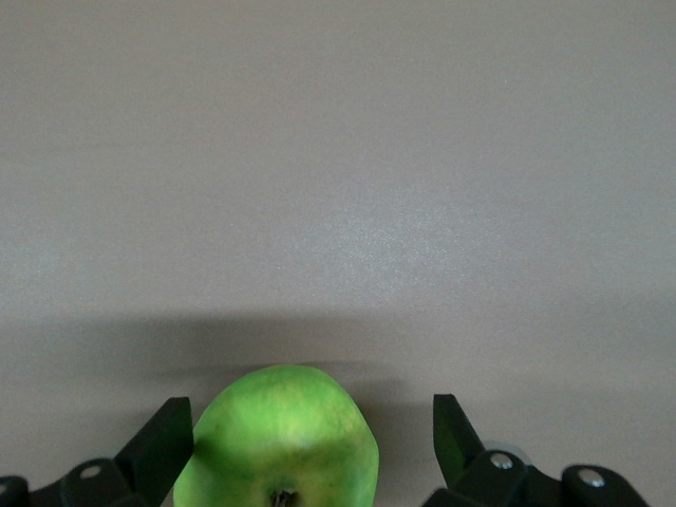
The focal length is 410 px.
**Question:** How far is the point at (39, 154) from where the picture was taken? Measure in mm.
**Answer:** 205mm

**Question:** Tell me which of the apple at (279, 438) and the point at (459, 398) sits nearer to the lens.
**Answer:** the apple at (279, 438)

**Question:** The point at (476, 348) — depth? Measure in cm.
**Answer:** 21cm

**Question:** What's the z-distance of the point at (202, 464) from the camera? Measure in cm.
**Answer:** 14cm

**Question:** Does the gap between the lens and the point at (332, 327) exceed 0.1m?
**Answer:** yes

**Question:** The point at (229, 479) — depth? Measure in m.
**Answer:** 0.14m

